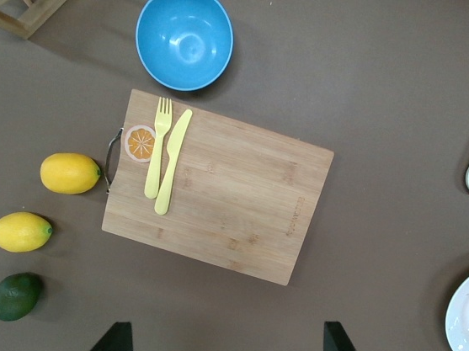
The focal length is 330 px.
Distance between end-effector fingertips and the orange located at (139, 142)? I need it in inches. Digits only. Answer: 16
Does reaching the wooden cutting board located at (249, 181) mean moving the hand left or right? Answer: right
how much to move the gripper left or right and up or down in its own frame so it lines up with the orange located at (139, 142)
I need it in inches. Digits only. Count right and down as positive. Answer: [-6, -5]
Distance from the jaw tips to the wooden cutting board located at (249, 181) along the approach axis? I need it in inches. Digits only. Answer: 14
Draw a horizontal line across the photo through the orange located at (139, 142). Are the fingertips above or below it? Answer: below
